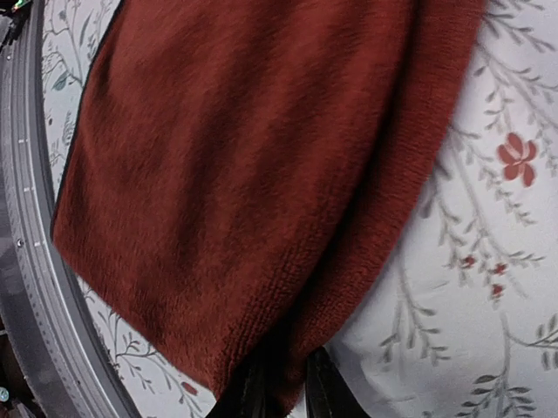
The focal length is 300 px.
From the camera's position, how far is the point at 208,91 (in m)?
0.096

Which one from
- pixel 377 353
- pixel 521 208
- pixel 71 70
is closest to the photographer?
pixel 521 208

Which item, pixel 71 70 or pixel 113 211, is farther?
pixel 71 70

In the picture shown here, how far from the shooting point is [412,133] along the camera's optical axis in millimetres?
75

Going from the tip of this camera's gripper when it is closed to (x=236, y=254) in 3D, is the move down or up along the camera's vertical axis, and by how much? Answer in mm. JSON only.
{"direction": "up", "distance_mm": 36}

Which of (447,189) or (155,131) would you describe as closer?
(447,189)

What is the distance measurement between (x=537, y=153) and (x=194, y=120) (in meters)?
0.110

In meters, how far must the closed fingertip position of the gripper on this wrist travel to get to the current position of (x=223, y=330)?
0.024

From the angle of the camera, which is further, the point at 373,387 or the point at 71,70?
the point at 71,70

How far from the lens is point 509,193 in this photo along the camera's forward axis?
0.065 metres

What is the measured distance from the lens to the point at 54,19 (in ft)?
0.608

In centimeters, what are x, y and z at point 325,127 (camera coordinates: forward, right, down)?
(8.1, 1.3, -2.2)

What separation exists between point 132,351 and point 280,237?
0.431 ft

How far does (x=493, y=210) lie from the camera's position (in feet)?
0.221

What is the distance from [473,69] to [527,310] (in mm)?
72

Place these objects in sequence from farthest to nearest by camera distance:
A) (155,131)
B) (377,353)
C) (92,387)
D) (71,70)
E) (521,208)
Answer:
1. (92,387)
2. (71,70)
3. (155,131)
4. (377,353)
5. (521,208)

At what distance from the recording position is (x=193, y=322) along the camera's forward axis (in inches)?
4.31

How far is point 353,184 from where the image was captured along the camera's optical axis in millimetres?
80

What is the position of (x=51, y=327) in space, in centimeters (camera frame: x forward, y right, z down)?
(21.7, -22.6, 11.9)

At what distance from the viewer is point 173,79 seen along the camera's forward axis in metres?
0.106

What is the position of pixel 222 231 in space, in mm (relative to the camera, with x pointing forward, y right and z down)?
(100, -20, 8)

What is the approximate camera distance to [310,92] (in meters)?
0.082

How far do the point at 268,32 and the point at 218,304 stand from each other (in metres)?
0.095

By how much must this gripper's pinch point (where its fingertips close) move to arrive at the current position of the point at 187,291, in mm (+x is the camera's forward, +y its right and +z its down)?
(17, -38, -19)

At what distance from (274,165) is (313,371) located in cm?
6.3

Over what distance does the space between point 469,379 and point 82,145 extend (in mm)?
205

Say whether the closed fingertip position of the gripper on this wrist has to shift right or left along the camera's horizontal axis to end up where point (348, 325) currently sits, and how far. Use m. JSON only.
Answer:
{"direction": "right", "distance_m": 0.020}
